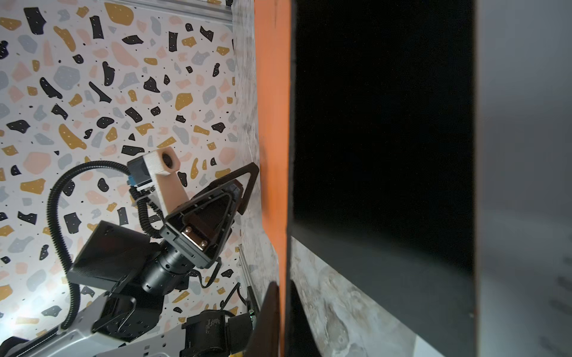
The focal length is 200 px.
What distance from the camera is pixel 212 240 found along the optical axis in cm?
21.0

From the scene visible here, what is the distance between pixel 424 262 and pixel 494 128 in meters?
0.057

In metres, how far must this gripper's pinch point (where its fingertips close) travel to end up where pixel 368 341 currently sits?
0.082

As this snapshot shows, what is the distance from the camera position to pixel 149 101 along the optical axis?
1.994 feet

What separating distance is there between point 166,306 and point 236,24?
0.865m

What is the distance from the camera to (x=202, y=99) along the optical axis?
25.68 inches

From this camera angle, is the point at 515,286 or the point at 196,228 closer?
the point at 515,286

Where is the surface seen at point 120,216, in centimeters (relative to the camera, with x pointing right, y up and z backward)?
(-50.3, -11.5, -62.2)

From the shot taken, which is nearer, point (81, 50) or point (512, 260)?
point (512, 260)

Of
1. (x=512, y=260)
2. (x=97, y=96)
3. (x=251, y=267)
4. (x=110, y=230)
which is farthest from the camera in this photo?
(x=97, y=96)

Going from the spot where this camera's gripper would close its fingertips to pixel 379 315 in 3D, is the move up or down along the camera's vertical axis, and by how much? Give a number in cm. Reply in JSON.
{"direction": "down", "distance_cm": 2.6}

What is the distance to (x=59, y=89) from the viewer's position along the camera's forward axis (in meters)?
0.540

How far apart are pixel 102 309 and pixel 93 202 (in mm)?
465

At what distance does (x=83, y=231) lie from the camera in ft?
1.957

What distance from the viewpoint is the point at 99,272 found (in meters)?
0.225

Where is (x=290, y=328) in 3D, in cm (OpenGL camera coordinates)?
(0.3, -4.7, -6.6)

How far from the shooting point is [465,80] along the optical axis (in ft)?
0.234

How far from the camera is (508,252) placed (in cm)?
6.4

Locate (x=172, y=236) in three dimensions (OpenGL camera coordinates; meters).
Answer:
(-0.116, -0.059, -0.211)

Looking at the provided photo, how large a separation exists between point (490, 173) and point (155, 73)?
29.83 inches

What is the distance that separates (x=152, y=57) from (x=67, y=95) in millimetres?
241

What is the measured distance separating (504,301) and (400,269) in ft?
0.128

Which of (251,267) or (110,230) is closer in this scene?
(110,230)

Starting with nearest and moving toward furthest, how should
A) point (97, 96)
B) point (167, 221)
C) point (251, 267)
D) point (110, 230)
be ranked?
point (167, 221)
point (110, 230)
point (251, 267)
point (97, 96)

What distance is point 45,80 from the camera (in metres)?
0.528

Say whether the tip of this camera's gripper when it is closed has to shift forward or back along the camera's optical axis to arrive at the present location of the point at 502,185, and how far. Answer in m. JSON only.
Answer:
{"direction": "back", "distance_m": 0.030}

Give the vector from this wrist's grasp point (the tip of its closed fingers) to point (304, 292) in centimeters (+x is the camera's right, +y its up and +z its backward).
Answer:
(2.5, -6.7, -12.3)
